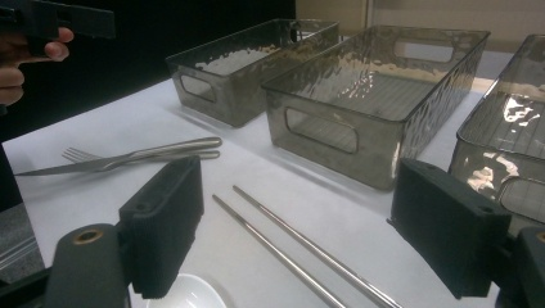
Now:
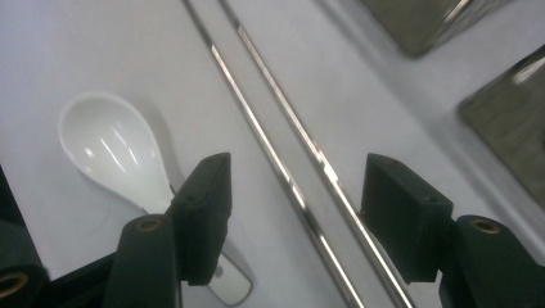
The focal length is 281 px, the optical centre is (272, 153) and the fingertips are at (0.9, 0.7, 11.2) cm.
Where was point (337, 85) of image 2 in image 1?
[346, 223]
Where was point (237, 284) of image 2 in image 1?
out of view
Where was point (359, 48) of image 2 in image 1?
[349, 196]
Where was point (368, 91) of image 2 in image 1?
[370, 221]
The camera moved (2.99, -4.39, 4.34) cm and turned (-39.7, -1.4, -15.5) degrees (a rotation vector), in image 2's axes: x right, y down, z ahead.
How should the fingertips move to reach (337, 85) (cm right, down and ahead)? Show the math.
Match in image 1: (346, 223)
Lens distortion: small
Without the rotation = (346, 223) rotated by (39.7, 1.4, 15.5) degrees = (363, 41)
Disparity in y = 41 - 85 = -44 px
Pixels from centre = 41 - 153 = -112 px
Depth = (focal length · move down - pixels from centre · move ahead) / disparity = (281 · (-4.39) - (-112) · 4.34) / (-44) = (-1233.59 - (-486.08)) / (-44) = -747.51 / (-44) = 17.0 cm
Right of the camera = (x - centre x) · depth / focal length = (337 - 272) · 17.0 / 281 = 3.9 cm
Down from the camera = (y - centre y) · depth / focal length = (85 - 153) · 17.0 / 281 = -4.1 cm
Offset = (right, down, depth) - fingertips = (3.9, -4.1, 17.0) - (0.9, 0.7, 11.2) = (3.0, -4.8, 5.8) cm
Would the fingertips close on that exact spot? no
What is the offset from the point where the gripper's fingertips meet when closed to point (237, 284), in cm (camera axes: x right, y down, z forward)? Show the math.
Match in image 1: out of view, so can't triangulate
Estimated depth ≈ 14.0 cm
Right of the camera = (x - centre x) · depth / focal length = (237 - 272) · 14.0 / 281 = -1.7 cm
Down from the camera = (y - centre y) · depth / focal length = (284 - 153) · 14.0 / 281 = 6.5 cm
Offset = (right, down, depth) - fingertips = (-1.7, 6.5, 14.0) - (0.9, 0.7, 11.2) = (-2.6, 5.8, 2.8) cm
Would the fingertips close on that exact spot? no
